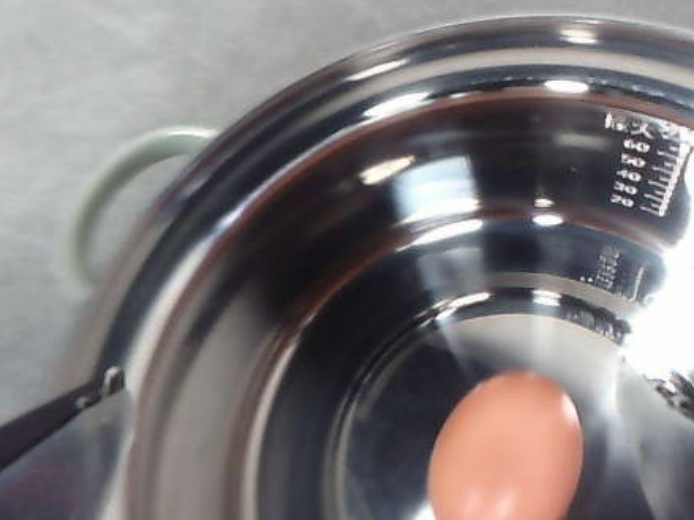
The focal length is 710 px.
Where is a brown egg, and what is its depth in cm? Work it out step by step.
Location: (505, 463)
Edge pixels: (438, 436), (569, 502)
Apparent span = √((569 − 438)² + (502 − 436)²) = 147 px
Physical span ≈ 4.2 cm
Distance = focal length × physical span ÷ apparent span = 710 × 4.2 ÷ 147 = 20.3 cm
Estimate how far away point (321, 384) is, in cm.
25.8
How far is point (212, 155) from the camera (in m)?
0.201
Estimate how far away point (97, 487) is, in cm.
11.4
